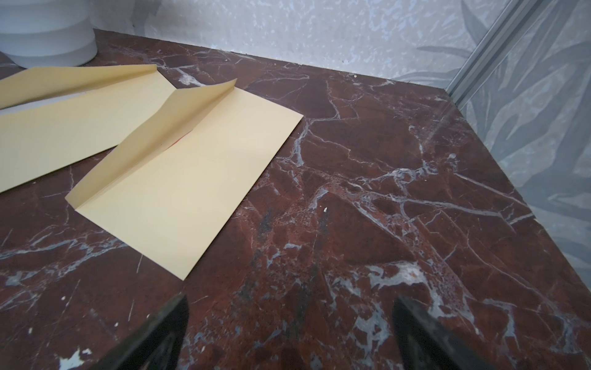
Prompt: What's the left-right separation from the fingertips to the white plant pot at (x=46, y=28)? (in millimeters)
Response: 274 to the left

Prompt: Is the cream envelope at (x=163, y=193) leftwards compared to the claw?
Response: Yes.

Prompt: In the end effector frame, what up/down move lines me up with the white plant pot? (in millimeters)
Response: 132 up

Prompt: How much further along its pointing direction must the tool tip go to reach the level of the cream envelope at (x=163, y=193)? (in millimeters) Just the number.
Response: 102

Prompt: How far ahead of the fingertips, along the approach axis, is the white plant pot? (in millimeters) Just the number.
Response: 215

